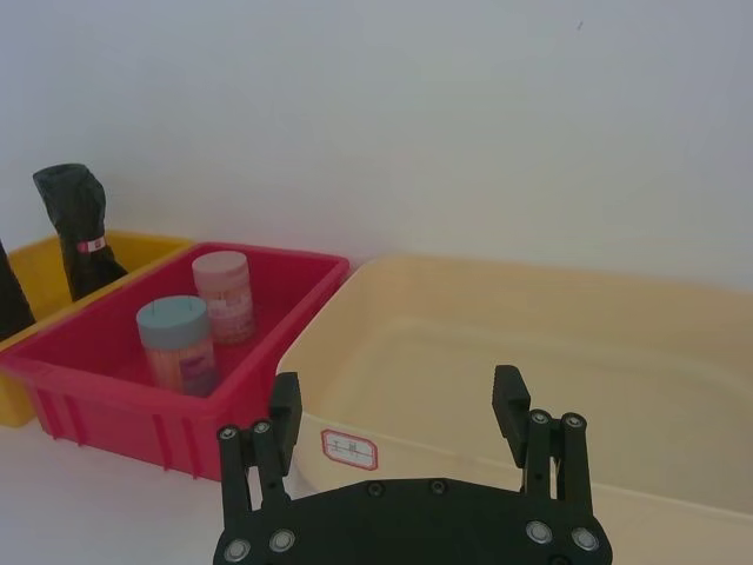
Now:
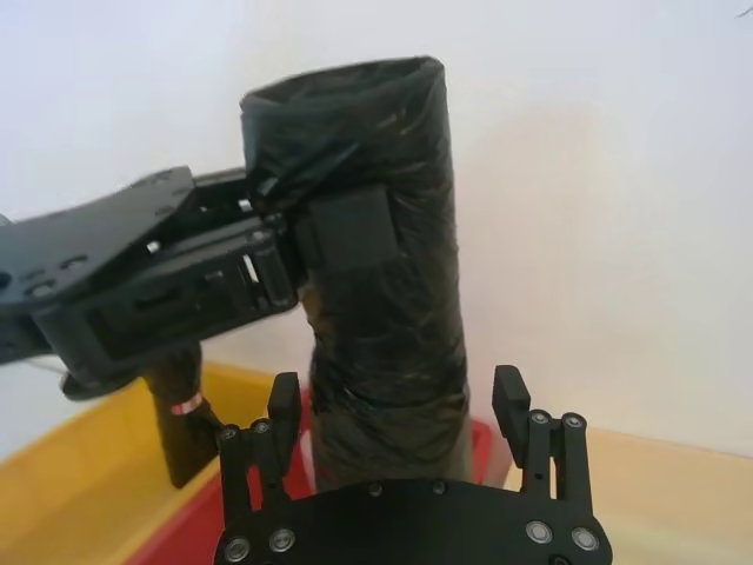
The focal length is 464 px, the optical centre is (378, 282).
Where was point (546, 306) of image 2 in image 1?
[384, 152]
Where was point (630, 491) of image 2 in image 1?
[445, 295]
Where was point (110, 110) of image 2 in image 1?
out of view
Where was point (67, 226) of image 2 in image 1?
out of view
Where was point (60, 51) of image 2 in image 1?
out of view
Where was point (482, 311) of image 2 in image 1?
[339, 160]
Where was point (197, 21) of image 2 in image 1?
out of view
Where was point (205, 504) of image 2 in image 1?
[109, 304]
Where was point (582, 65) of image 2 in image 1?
out of view
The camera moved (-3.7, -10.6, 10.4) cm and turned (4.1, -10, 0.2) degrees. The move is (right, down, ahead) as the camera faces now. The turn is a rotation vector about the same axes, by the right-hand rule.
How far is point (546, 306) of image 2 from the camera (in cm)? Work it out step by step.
Same point in image 1: (384, 152)
Lens distortion: small
Corrected for the turn = (384, 152) rotated by (-4.1, 10, -0.2) degrees = (465, 185)
Parallax in y = 185 - 306 = -121 px
Pixels from centre = 185 - 282 = -97 px
Depth = (focal length * move down - pixels from centre * move ahead) / parallax = (464 * (-10.6) - (-97) * 10.4) / (-121) = (-4918.4 - (-1008.8)) / (-121) = -3909.6 / (-121) = 32.3 cm
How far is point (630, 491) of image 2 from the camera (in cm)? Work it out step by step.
Same point in image 1: (445, 295)
Lens distortion: small
Corrected for the turn = (445, 295) rotated by (-4.1, 10, -0.2) degrees = (531, 329)
Parallax in y = 329 - 491 = -162 px
Pixels from centre = 329 - 282 = 47 px
Depth = (focal length * move down - pixels from centre * move ahead) / parallax = (464 * (-10.6) - 47 * 10.4) / (-162) = (-4918.4 - 488.8) / (-162) = -5407.2 / (-162) = 33.4 cm
